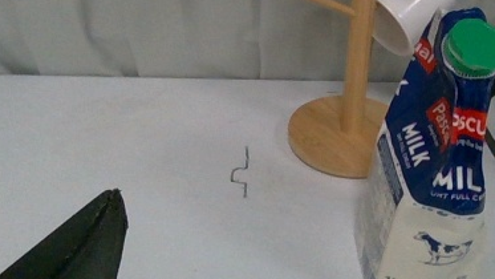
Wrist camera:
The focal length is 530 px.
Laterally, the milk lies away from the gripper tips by 3.0 in right.
